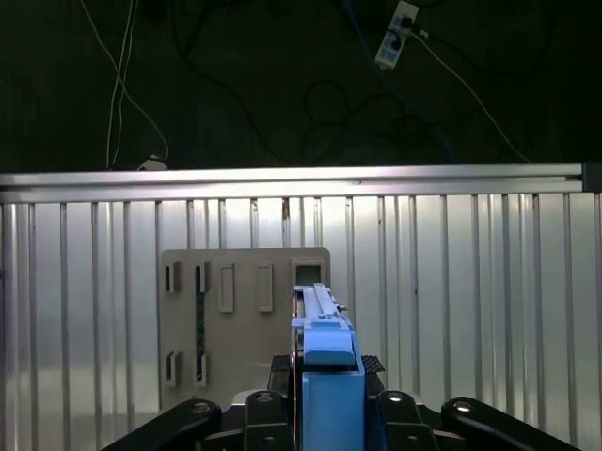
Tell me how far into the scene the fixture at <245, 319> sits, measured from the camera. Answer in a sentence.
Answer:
Measured from the camera, the fixture at <245, 319> is 1.5 ft away.
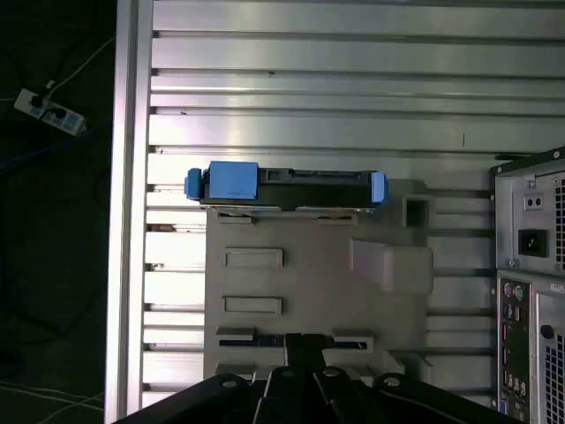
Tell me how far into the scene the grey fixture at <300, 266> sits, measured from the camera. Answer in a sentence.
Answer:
Measured from the camera, the grey fixture at <300, 266> is 1.1 ft away.
